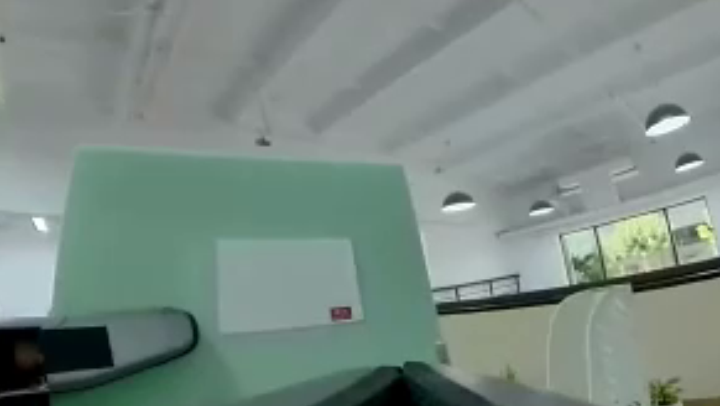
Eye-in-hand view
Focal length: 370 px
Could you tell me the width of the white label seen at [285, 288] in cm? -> About 6 cm
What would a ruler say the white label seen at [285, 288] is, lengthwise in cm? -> About 9 cm
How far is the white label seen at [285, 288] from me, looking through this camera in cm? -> About 22 cm
